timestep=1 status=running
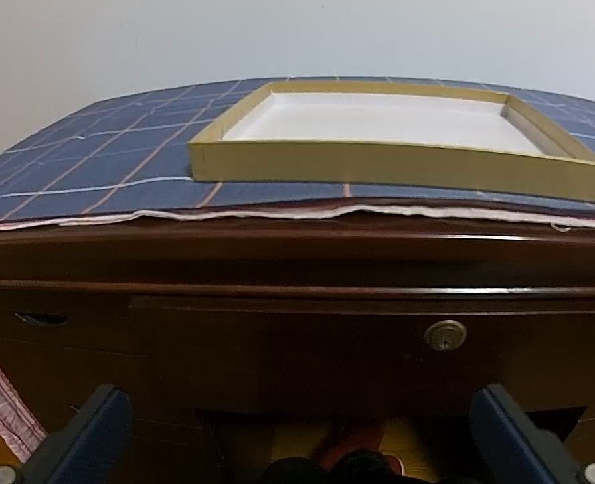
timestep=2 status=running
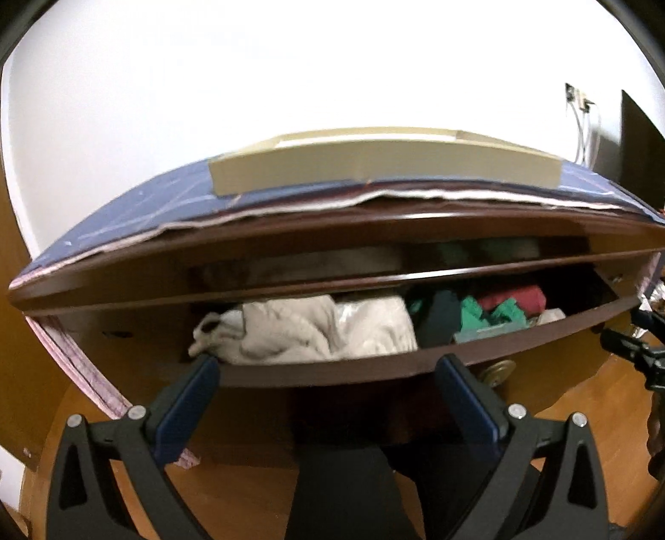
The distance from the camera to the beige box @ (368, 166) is seventeen centimetres.
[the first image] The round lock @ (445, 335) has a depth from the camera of twenty-two centimetres.
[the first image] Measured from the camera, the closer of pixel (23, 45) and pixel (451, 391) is pixel (451, 391).
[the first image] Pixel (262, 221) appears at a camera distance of twenty-two centimetres.
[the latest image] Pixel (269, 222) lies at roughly thirteen centimetres from the camera.
